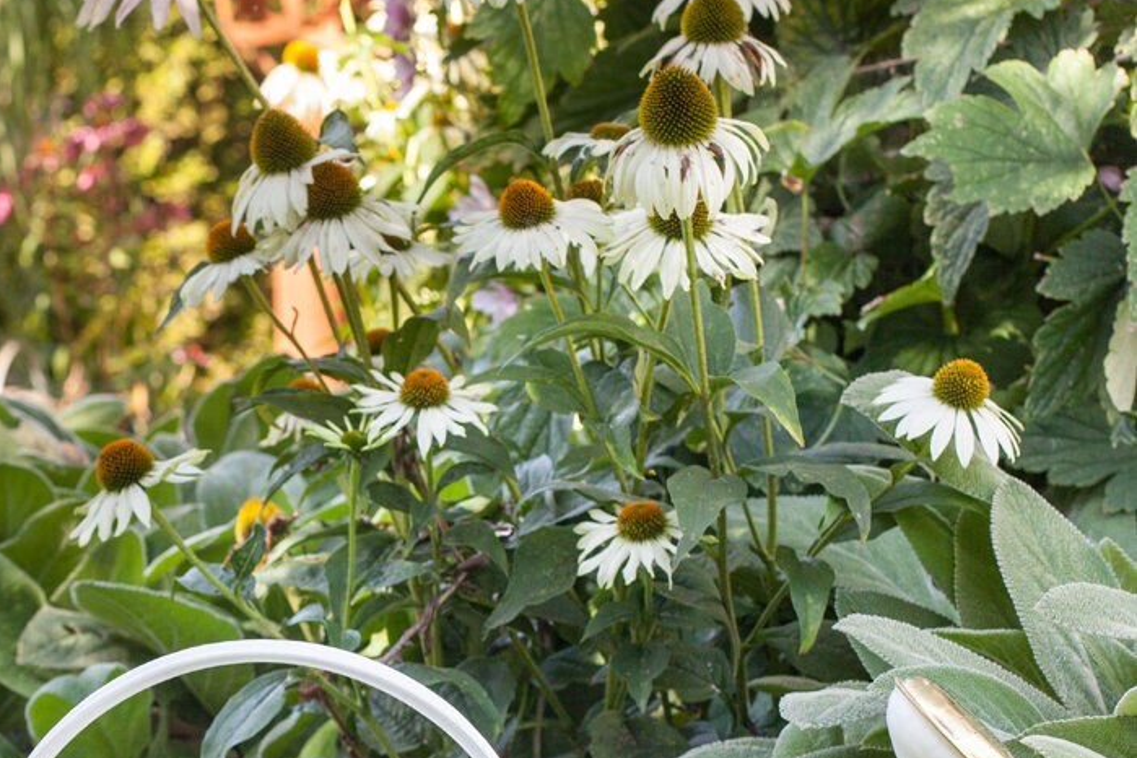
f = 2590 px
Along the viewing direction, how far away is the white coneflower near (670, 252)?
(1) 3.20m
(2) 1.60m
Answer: (2)
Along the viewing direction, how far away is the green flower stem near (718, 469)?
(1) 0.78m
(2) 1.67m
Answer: (2)
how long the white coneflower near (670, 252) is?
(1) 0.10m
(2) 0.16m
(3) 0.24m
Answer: (1)
